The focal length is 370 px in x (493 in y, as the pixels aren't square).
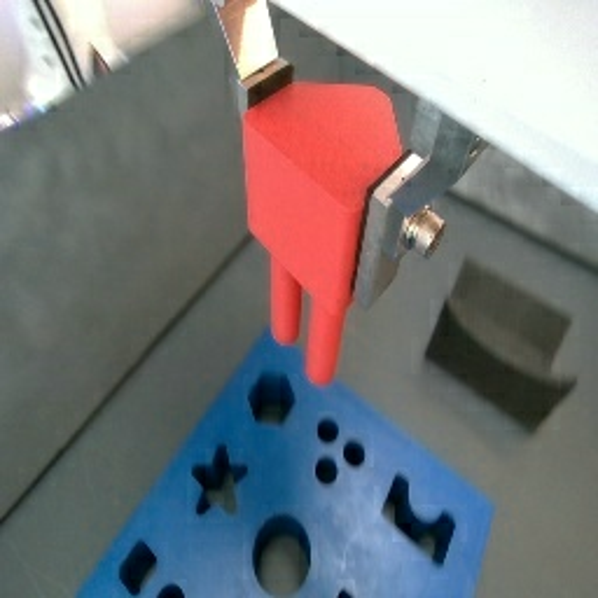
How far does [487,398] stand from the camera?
384 mm

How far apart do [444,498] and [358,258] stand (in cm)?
23.2

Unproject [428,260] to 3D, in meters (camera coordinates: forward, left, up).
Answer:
(0.485, -0.181, 0.041)

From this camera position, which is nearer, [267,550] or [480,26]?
[480,26]

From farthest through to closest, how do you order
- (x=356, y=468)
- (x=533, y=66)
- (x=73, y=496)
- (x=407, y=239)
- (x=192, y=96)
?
(x=192, y=96)
(x=73, y=496)
(x=356, y=468)
(x=407, y=239)
(x=533, y=66)

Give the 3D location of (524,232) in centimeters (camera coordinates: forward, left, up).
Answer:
(50.6, -32.4, 7.2)

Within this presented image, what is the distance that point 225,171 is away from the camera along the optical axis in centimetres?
47.5

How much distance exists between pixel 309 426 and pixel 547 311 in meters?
0.290

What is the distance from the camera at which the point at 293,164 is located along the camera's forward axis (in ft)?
0.399

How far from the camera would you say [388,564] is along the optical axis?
267 millimetres

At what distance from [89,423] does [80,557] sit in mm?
96

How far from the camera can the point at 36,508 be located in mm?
333

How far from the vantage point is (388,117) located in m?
0.138

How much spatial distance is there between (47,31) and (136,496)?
436mm

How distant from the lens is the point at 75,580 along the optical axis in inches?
12.02

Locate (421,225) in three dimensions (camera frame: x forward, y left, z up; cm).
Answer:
(10.8, -3.9, 1.7)

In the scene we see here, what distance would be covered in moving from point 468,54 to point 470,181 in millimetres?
527

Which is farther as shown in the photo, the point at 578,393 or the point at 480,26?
the point at 578,393

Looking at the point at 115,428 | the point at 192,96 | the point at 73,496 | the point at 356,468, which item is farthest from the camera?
the point at 192,96

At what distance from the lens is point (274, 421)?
36.9cm

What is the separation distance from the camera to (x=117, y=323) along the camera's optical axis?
391mm

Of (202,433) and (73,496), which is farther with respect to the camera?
(73,496)

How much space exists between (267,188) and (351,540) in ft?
0.733
